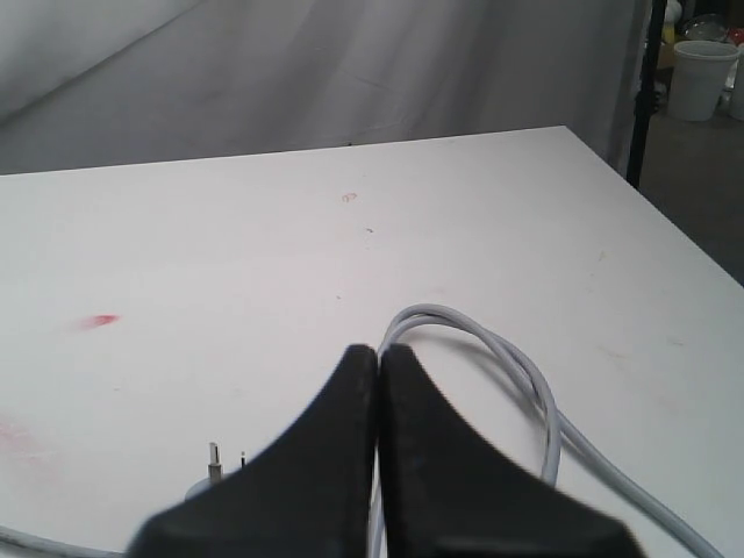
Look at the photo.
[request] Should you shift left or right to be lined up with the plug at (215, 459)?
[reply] Left
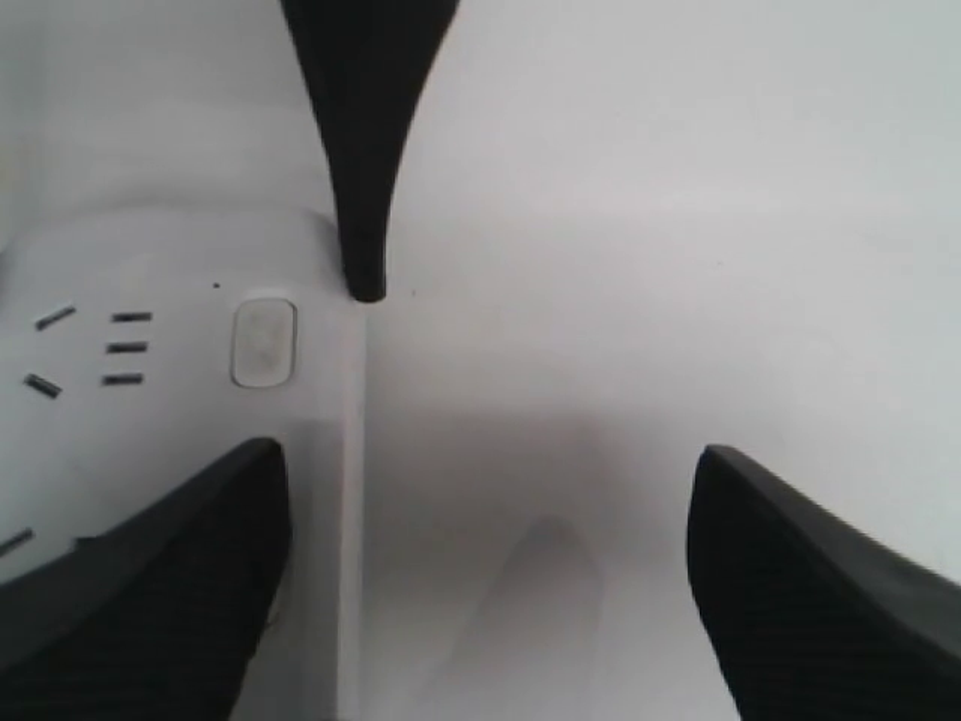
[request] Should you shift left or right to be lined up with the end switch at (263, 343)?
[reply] Left
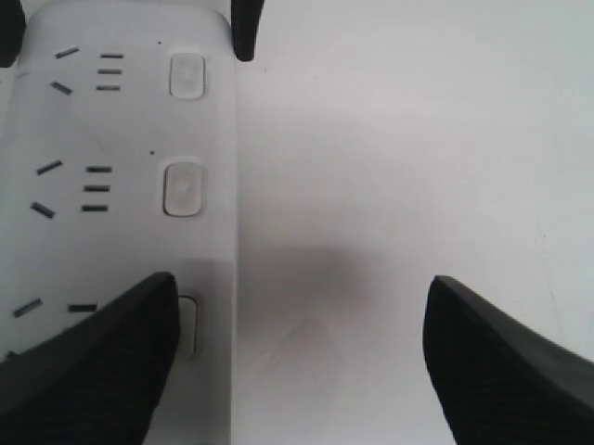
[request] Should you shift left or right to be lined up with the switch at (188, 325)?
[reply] Left
